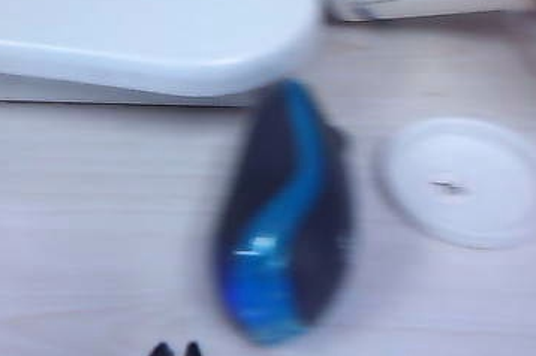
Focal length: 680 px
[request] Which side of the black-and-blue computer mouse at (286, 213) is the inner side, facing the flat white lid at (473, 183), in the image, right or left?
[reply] Right
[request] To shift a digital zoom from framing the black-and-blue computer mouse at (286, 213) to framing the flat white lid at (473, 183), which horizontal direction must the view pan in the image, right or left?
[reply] Right
